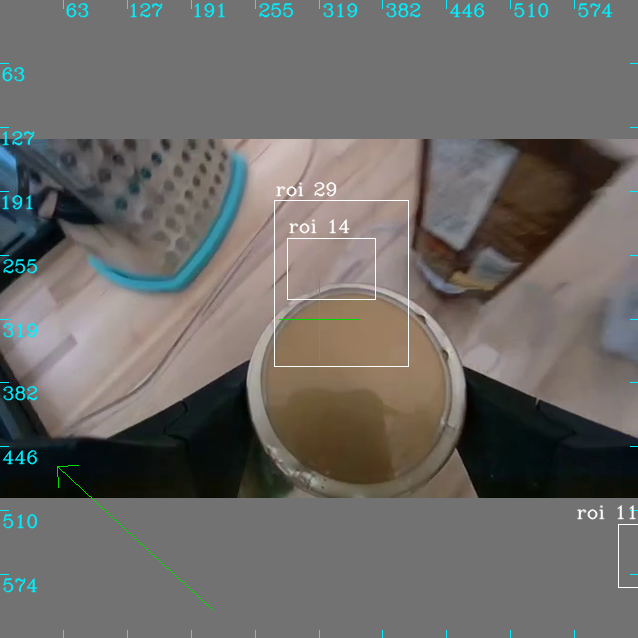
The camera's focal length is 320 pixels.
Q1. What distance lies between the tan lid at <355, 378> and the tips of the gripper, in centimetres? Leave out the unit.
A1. 2.4

